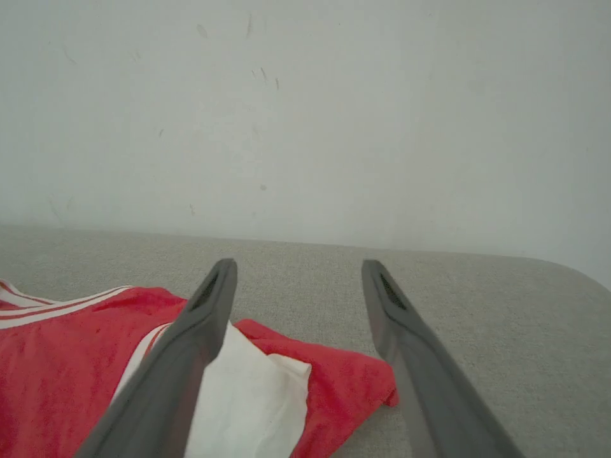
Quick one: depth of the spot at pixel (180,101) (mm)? 449 mm
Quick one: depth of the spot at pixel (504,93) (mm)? 411 mm
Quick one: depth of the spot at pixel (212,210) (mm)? 535 mm
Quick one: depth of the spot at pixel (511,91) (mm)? 410 mm
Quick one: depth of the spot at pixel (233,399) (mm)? 176 mm
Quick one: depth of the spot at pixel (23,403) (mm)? 168 mm
